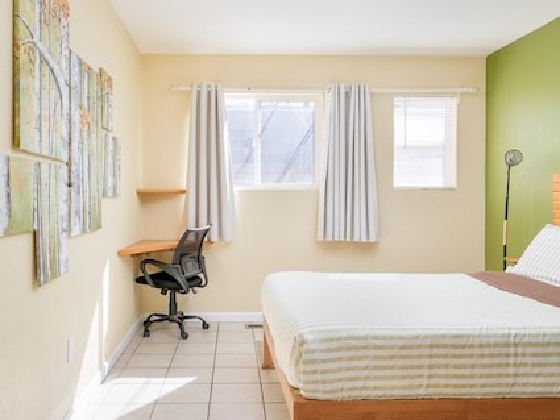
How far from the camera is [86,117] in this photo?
97.0 inches

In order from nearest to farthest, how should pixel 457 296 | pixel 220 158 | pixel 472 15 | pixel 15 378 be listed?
pixel 15 378, pixel 457 296, pixel 472 15, pixel 220 158

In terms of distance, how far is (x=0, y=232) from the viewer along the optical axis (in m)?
1.50

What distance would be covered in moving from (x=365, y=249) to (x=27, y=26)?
349cm

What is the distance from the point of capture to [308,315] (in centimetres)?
201

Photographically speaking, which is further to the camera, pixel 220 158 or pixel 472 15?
pixel 220 158

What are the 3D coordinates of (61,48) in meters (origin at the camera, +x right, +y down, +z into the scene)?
(-1.09, -0.81, 2.03)

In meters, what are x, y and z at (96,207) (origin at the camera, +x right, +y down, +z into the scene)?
(-1.18, -0.02, 2.66)

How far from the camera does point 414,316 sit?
2.06 metres

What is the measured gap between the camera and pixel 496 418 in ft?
6.17

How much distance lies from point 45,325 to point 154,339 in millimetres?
1839

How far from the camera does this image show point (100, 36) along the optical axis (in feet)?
9.10

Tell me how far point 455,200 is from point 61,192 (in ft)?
12.2

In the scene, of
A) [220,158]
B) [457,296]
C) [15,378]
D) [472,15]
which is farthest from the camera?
[220,158]

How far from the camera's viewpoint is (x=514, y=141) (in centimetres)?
399

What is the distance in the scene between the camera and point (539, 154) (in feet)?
12.1

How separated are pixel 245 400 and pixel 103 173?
1.73m

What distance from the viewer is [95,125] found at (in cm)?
268

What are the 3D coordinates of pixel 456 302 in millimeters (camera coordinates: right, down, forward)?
(936, 492, 2378)

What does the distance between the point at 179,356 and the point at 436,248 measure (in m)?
2.72

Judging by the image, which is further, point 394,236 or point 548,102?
point 394,236

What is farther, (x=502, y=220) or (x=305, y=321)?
(x=502, y=220)

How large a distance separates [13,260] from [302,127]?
10.5ft
